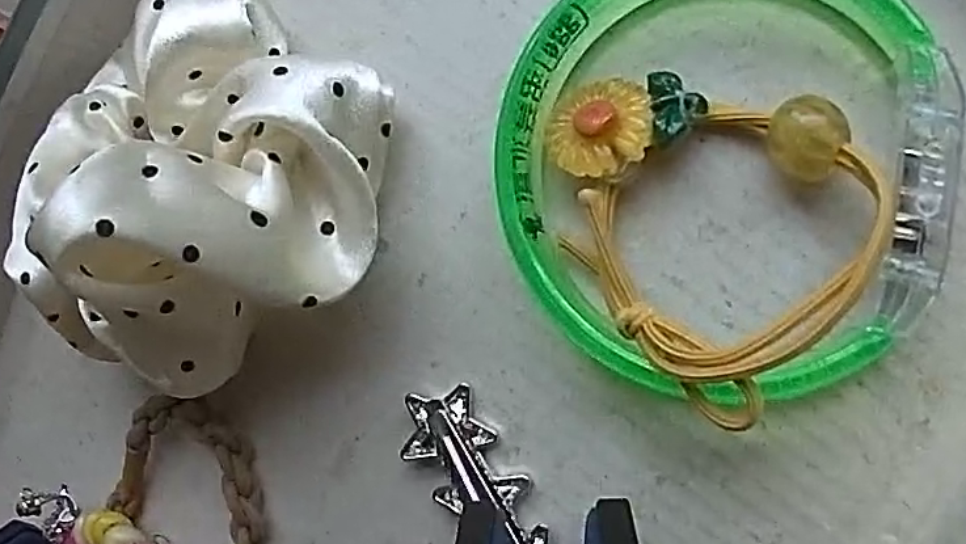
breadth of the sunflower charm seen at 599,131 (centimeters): 1.8
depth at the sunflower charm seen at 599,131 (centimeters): 12.7
